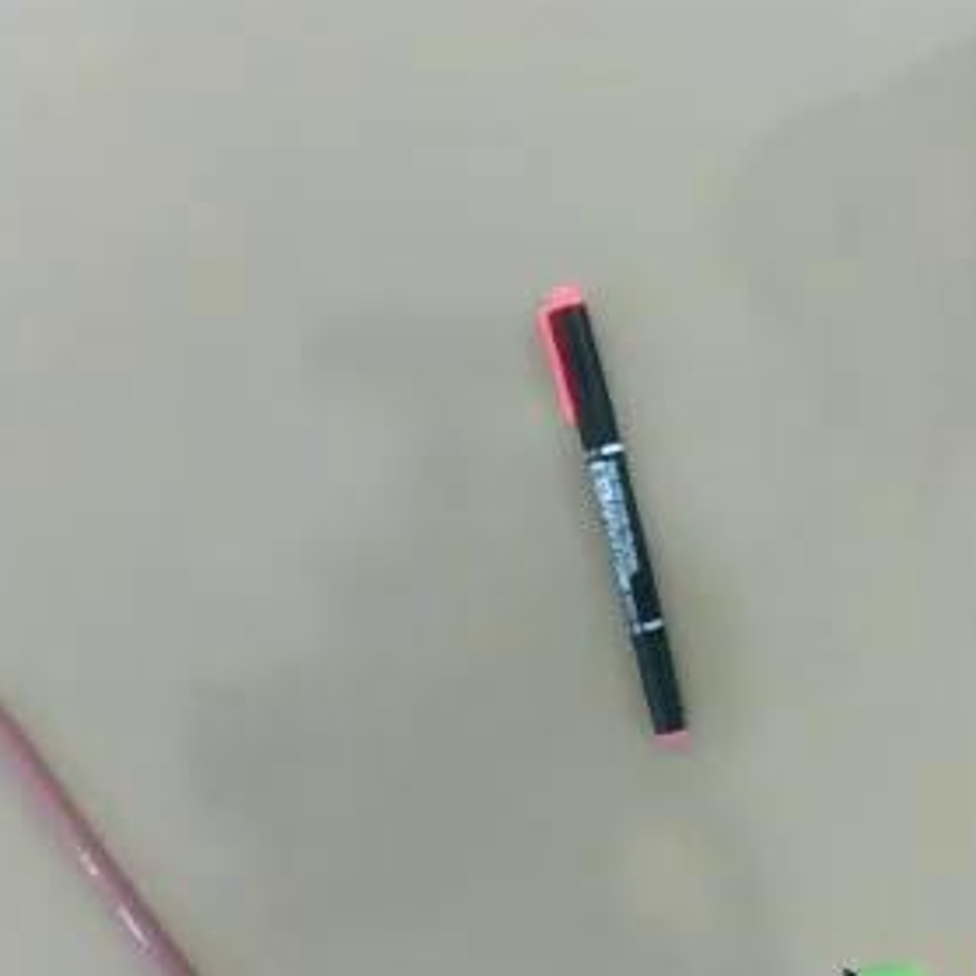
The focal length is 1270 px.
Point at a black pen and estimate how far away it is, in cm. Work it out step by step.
Location: (564, 316)
Edge pixels: (556, 288), (679, 741)
Span in the image = √((679 - 556)² + (741 - 288)²) = 469 px
True span ≈ 13.7 cm
Distance = focal length × true span / span in the image = 1270 × 13.7 / 469 = 37.1 cm
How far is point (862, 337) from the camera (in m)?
0.361
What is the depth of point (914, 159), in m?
0.354
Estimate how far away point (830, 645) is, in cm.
37.4
